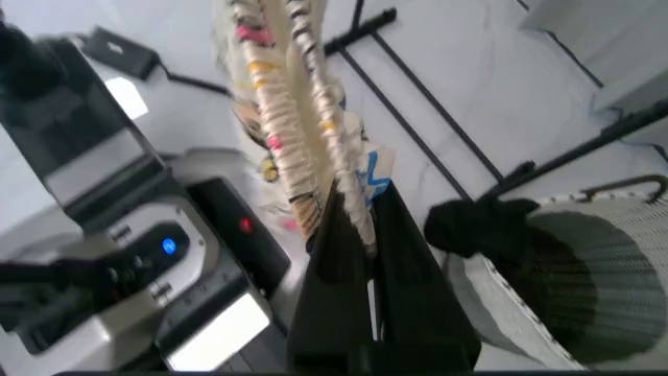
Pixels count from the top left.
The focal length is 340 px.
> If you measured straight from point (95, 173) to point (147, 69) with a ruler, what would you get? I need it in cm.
66.3 cm
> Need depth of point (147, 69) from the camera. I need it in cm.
101.7 cm
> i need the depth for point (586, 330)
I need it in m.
0.832 m
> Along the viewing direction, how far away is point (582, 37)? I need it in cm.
120.3 cm
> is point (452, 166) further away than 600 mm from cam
yes
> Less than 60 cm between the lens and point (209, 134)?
no
